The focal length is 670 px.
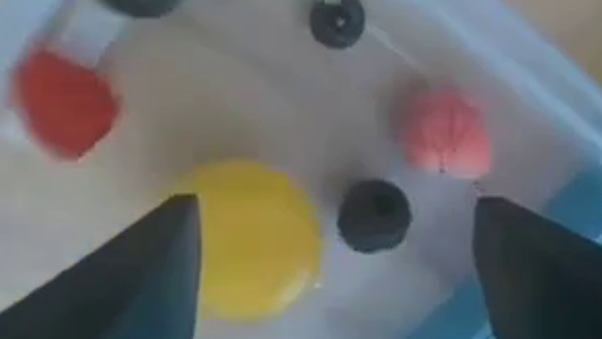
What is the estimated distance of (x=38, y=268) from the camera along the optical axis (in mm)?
210

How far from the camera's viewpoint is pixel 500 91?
0.224m

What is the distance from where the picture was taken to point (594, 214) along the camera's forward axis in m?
0.279

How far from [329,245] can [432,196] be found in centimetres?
4.1

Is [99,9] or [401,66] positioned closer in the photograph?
[99,9]

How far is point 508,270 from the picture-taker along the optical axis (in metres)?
0.096

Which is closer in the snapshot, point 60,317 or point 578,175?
point 60,317

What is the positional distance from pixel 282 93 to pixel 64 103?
0.063m

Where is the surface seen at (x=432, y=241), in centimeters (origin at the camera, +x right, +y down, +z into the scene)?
(5.0, 2.7, 25.8)

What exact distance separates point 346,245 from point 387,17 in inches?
3.49

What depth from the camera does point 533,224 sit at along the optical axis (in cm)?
9.3

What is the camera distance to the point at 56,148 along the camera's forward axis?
6.60 inches

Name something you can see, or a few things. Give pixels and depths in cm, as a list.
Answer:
- red berry [64, 99]: 16.4 cm
- pink berry [444, 132]: 20.2 cm

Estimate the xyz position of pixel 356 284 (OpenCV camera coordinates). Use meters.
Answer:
(0.021, 0.043, 0.259)

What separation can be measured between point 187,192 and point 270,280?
35 millimetres

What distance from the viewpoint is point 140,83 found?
182mm

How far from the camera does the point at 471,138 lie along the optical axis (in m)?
0.204

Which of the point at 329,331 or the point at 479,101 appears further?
the point at 329,331
